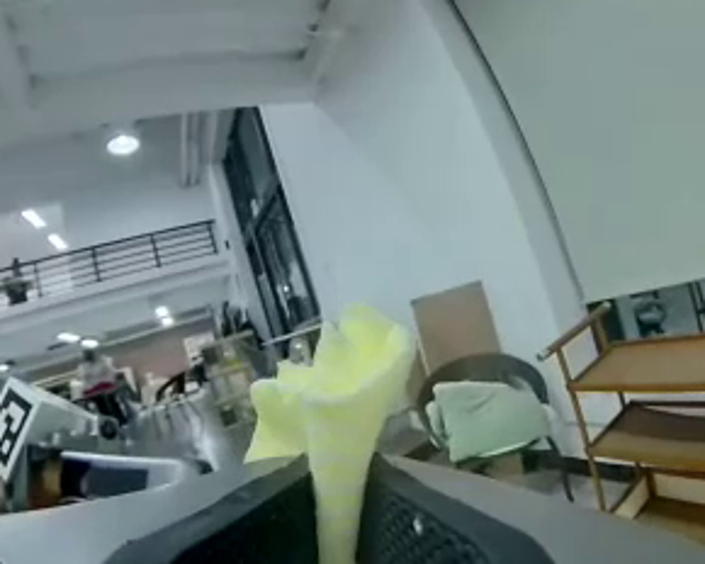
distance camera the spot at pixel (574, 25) 115.0cm
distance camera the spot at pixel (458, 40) 154.1cm
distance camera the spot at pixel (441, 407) 140.9cm
